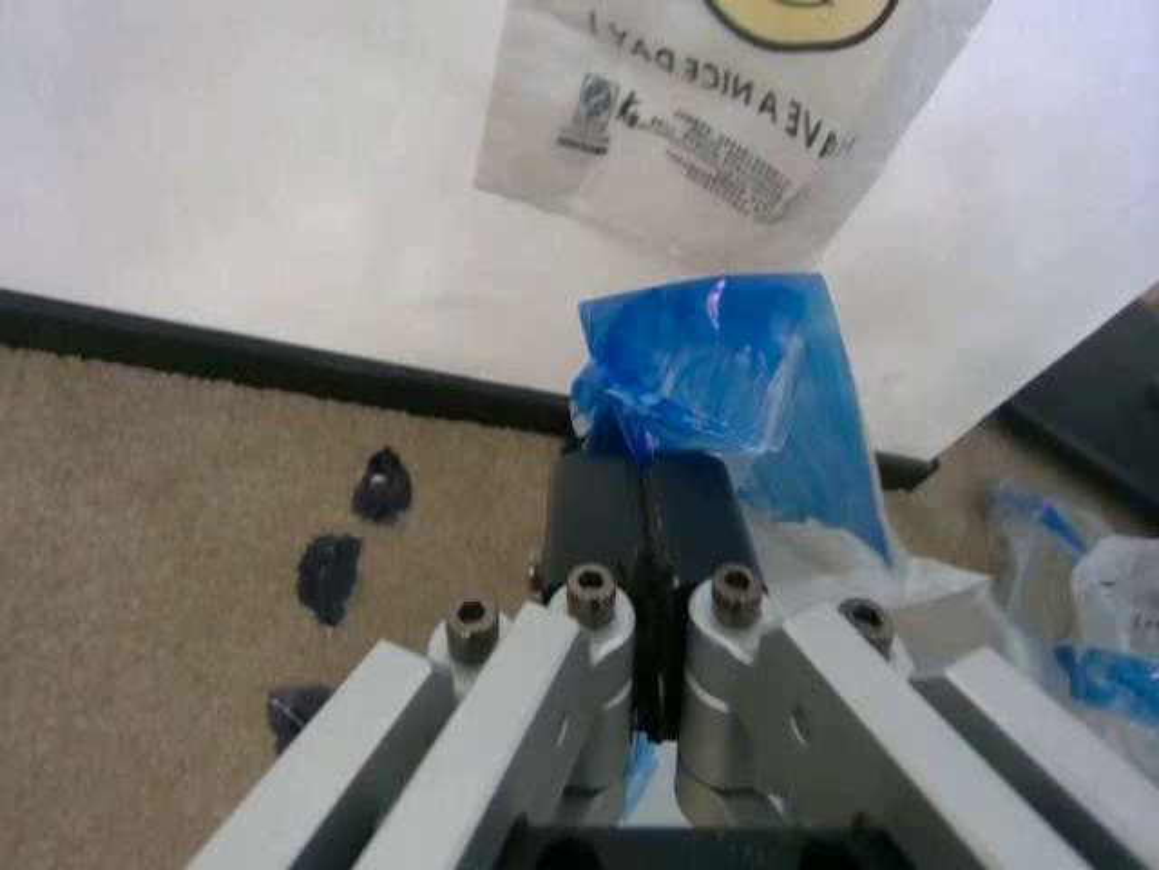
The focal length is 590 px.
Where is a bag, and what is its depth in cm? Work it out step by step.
Pixel: (718, 131)
Edges: (484, 134), (899, 134)
Apparent size = 899 - 484 = 415 px
Physical size ≈ 28.8 cm
Depth = focal length · physical size / apparent size = 590 · 28.8 / 415 = 40.9 cm
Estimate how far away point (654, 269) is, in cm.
48.4
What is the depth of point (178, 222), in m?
0.418
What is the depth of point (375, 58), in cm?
35.1
